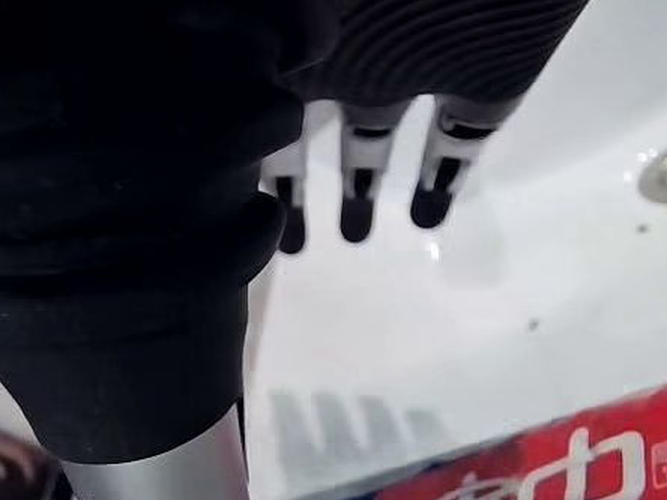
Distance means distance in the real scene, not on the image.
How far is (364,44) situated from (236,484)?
84mm

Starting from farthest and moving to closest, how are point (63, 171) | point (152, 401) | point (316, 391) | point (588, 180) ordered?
point (588, 180)
point (316, 391)
point (152, 401)
point (63, 171)

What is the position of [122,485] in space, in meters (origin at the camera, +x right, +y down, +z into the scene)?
(-0.037, 0.041, 0.076)

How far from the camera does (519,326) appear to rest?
299 mm

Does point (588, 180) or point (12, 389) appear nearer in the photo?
point (12, 389)

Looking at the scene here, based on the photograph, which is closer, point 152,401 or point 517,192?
point 152,401

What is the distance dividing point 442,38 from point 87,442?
8.3 centimetres

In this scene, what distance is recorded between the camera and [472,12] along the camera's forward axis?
65 millimetres

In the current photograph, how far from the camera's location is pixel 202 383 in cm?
7.3

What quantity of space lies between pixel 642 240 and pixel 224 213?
320 mm

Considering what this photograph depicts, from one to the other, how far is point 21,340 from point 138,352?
1.5 centimetres

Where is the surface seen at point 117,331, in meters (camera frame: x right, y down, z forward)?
(-0.030, 0.011, 0.061)

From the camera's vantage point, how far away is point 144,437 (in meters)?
0.072

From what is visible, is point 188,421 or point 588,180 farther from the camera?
point 588,180

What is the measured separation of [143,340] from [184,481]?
0.033 metres

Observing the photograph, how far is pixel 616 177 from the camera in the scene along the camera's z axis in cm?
34.5

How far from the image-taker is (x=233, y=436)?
85mm

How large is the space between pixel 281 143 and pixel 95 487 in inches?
2.66

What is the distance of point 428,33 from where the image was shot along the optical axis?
0.069 meters

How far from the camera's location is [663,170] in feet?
1.064

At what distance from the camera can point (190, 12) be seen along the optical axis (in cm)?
4.9

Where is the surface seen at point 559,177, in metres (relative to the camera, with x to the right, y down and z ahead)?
(0.181, -0.057, 0.376)

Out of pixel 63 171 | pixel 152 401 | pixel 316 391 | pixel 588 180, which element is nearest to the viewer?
pixel 63 171
